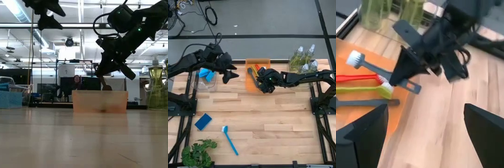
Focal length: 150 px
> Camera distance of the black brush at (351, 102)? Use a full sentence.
In this image, the depth of the black brush at (351, 102) is roughly 368 millimeters.
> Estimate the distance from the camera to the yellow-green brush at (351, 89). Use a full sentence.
Relative to the camera, the yellow-green brush at (351, 89) sits at a depth of 382 millimeters.
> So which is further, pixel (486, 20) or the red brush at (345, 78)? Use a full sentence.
Of pixel (486, 20) and the red brush at (345, 78), the more remote from the camera is pixel (486, 20).
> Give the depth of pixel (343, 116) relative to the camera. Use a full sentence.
From the lens, pixel (343, 116) is about 357 millimeters away.
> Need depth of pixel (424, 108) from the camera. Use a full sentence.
Pixel (424, 108) has a depth from the camera of 439 millimeters.
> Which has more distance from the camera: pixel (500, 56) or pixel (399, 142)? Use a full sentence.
Comparing how far pixel (399, 142) and pixel (500, 56) are from the camera, the farther is pixel (500, 56).
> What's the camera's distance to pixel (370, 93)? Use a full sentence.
Seen from the camera, pixel (370, 93) lies at a depth of 408 millimeters.
